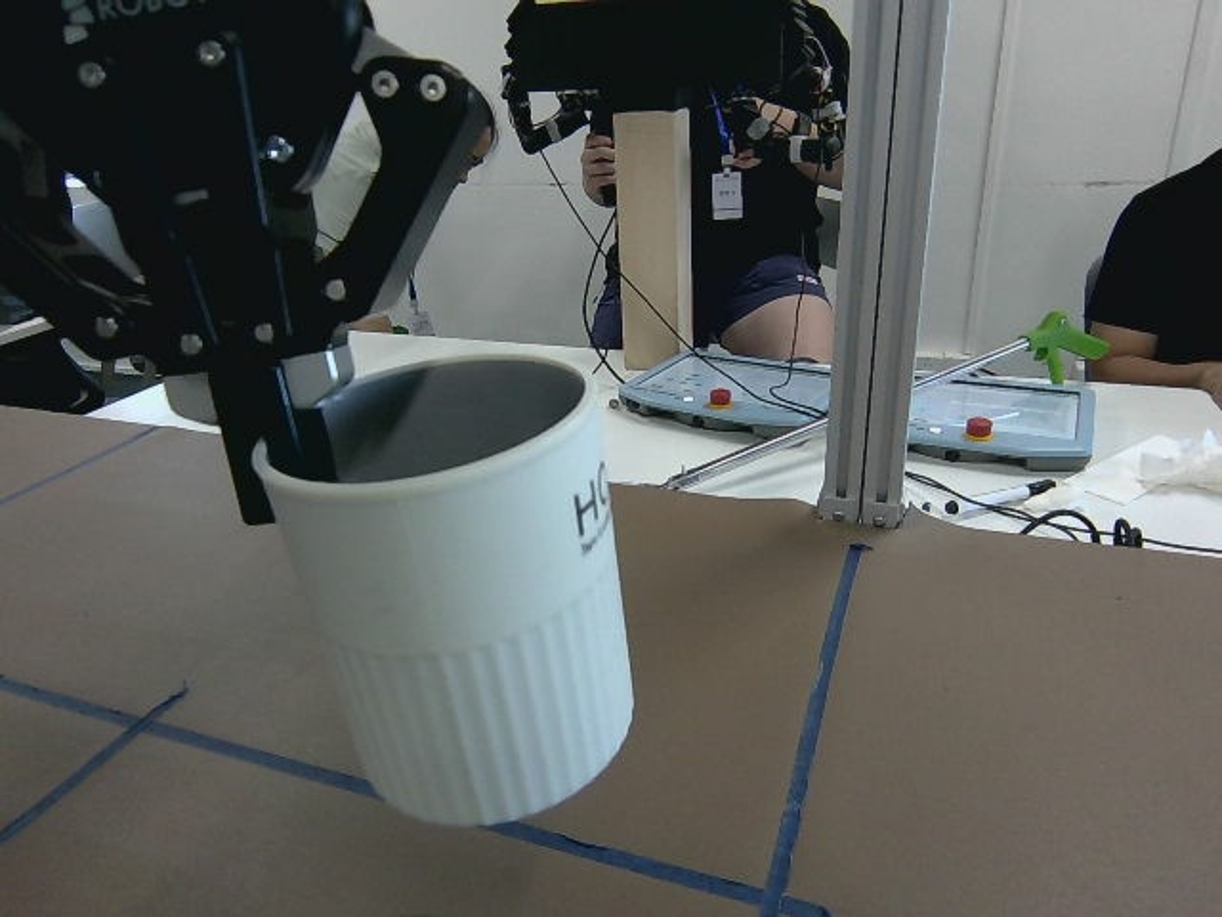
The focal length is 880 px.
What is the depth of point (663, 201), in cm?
132.1
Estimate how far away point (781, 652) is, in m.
0.591
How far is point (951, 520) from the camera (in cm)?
93.9
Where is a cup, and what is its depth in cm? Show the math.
Position in the image: (455, 568)
Edges: (327, 639), (614, 535)
Span in the image = √((614 − 327)² + (639 − 535)²) = 305 px
Real span ≈ 8.7 cm
Depth = focal length × real span ÷ span in the image = 880 × 8.7 ÷ 305 = 25.1 cm
